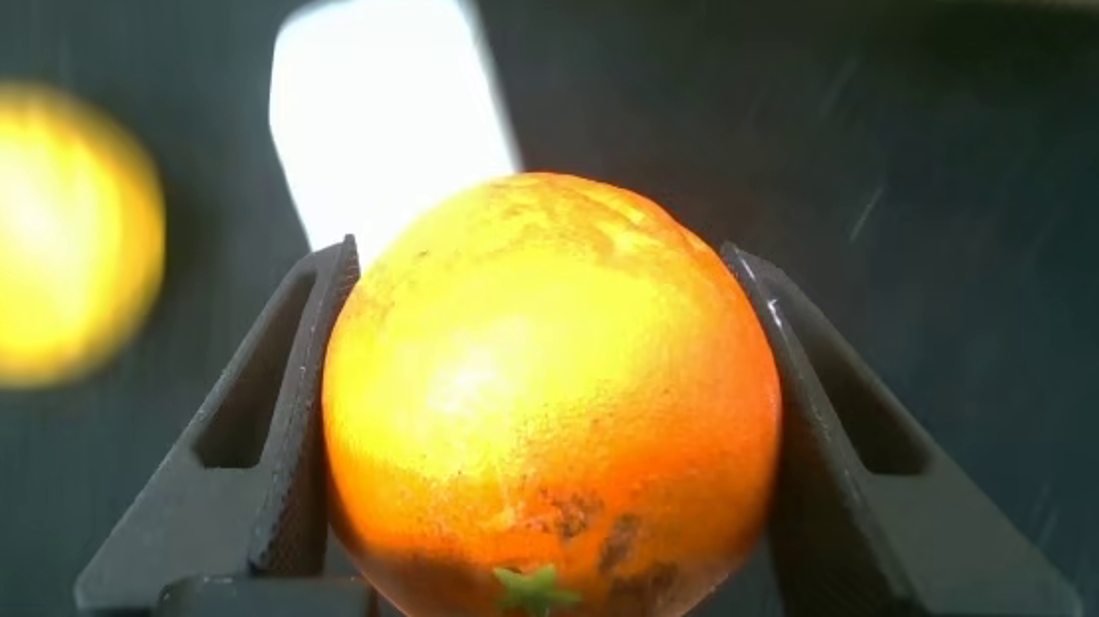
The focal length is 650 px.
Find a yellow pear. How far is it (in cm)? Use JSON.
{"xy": [10, 201], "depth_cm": 16.5}
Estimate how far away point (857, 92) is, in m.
0.189
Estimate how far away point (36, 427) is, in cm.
23.0
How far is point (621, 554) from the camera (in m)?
0.082
